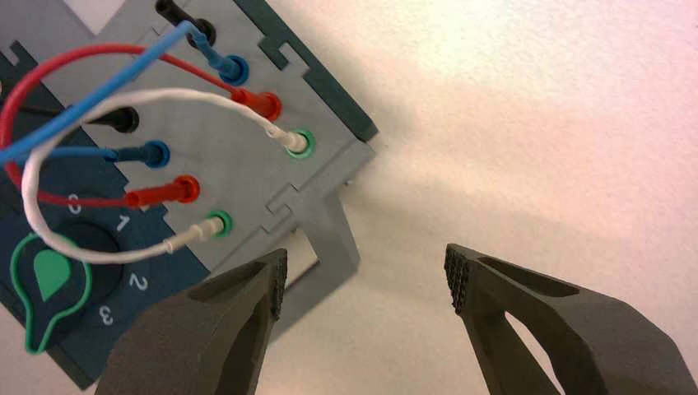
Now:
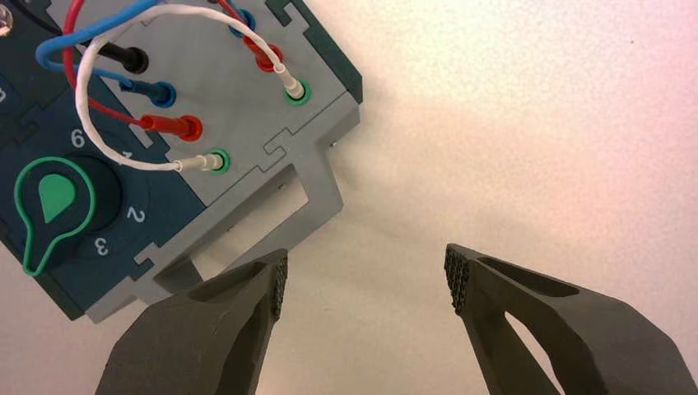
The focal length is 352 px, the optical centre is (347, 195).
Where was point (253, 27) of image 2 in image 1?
[246, 76]
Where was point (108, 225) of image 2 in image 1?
[110, 294]
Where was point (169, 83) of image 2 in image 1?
[162, 141]
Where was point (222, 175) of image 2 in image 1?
[224, 238]
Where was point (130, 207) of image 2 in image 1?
[132, 274]
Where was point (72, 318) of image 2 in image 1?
[83, 388]
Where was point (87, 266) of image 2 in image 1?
[95, 334]
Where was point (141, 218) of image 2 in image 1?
[143, 285]
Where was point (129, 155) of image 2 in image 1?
[126, 221]
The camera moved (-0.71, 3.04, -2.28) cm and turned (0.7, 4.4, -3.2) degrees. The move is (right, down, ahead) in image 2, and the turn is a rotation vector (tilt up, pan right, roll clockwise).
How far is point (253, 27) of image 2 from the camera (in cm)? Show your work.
In image 1: (246, 76)
Lens distortion: small
Without the rotation = (246, 76) rotated by (-0.7, -4.4, 3.2) degrees = (223, 72)
Parallax in y = 72 - 27 = 45 px
Pixels from centre = 72 - 195 = -123 px
Depth = (focal length * move down - pixels from centre * move ahead) / parallax = (352 * 3.04 - (-123) * (-2.28)) / 45 = (1070.08 - 280.44) / 45 = 789.64 / 45 = 17.5 cm
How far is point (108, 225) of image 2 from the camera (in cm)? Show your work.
In image 1: (110, 294)
Lens distortion: small
Without the rotation = (110, 294) rotated by (-0.7, -4.4, 3.2) degrees = (62, 290)
Parallax in y = 290 - 225 = 65 px
Pixels from centre = 290 - 195 = 95 px
Depth = (focal length * move down - pixels from centre * move ahead) / parallax = (352 * 3.04 - 95 * (-2.28)) / 65 = (1070.08 - (-216.6)) / 65 = 1286.68 / 65 = 19.8 cm
